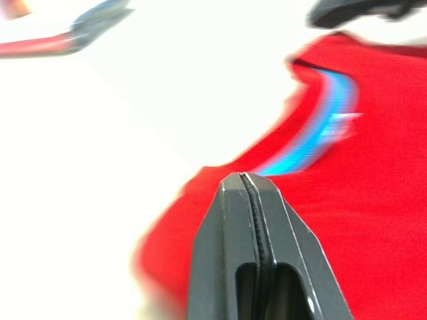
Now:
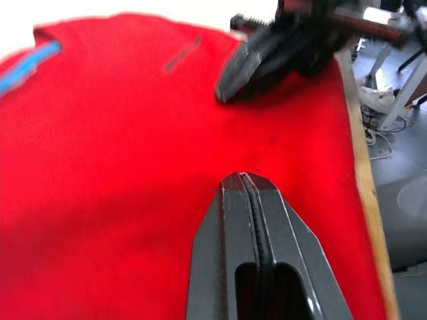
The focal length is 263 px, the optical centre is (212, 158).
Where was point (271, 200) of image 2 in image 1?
on the gripper
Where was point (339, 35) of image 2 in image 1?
out of view
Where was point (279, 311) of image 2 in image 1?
on the gripper
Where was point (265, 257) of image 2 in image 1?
on the gripper
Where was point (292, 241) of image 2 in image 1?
on the gripper
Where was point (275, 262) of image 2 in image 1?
on the gripper
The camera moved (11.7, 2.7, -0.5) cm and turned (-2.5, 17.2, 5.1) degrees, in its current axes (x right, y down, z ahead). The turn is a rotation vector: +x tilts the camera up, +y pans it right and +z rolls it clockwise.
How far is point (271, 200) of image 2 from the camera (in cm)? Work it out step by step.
Same point in image 1: it moves with the camera, so can't triangulate
Estimated depth ≈ 7.1 cm
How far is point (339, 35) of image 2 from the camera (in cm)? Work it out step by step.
Same point in image 1: out of view, so can't triangulate
Estimated depth ≈ 15.4 cm
